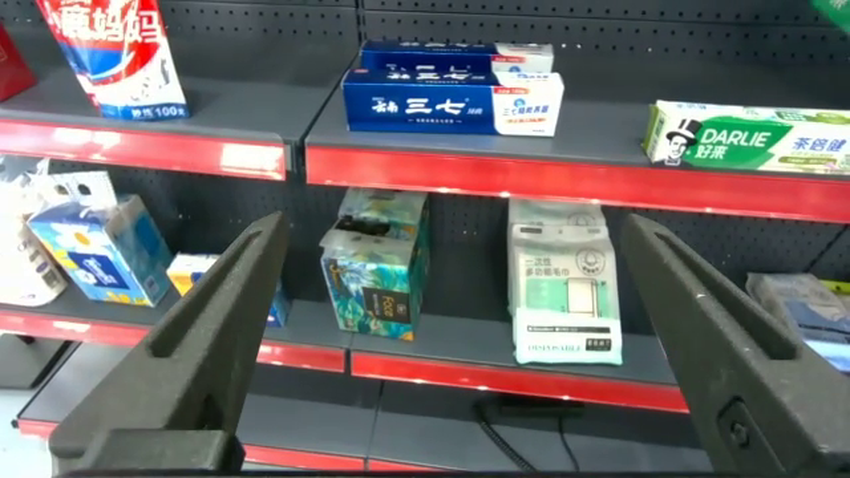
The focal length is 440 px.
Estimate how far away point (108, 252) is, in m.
0.702
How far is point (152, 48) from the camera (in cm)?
45.2
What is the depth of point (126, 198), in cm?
72.7
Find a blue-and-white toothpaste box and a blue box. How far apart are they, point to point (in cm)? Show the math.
Blue-and-white toothpaste box: at (393, 55), depth ≈ 51.9 cm
Blue box: at (104, 243), depth ≈ 68.9 cm
Offset across the image ≈ 52.9 cm
Depth offset = 68.9 − 51.9 = 17.0 cm
Total distance = √(offset across the image² + depth offset²) = √(52.9² + 17.0²) = 55.6 cm
